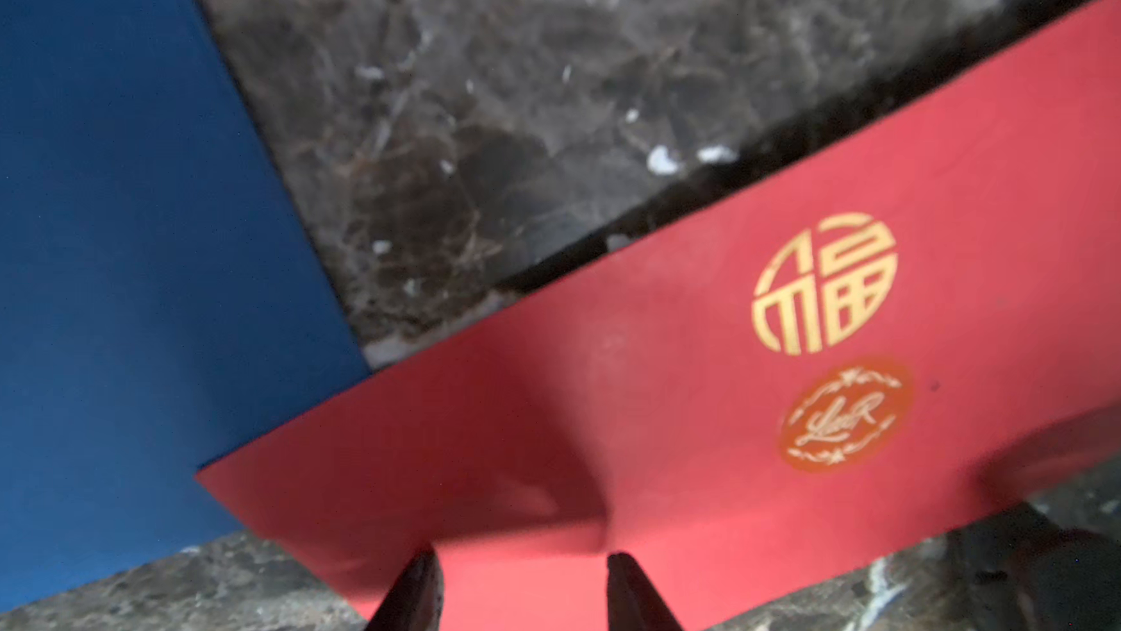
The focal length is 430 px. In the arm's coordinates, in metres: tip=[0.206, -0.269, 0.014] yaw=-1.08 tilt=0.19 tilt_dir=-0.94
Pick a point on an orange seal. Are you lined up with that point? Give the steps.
Orange seal: at (843, 417)
Spot straight below the gripper: (513, 566)
Error right in the image ≈ 0.071 m
Error up in the image ≈ 0.030 m
Image right, in the arm's axes = (cos(yaw), sin(yaw)) = (cos(-1.08), sin(-1.08)) = (0.471, -0.882)
Image up, in the arm's axes = (-sin(yaw), cos(yaw)) = (0.882, 0.471)
Move = error right · image right + error up · image up = 0.071 · (0.471, -0.882) + 0.030 · (0.882, 0.471) = (0.060, -0.048) m
New position = tip + move = (0.206, -0.269) + (0.060, -0.048) = (0.266, -0.317) m
Length of the move = √(0.060² + (-0.048)²) = 0.077 m
Lined up (within 0.02 m)? 0.077 ≥ 0.02, so no
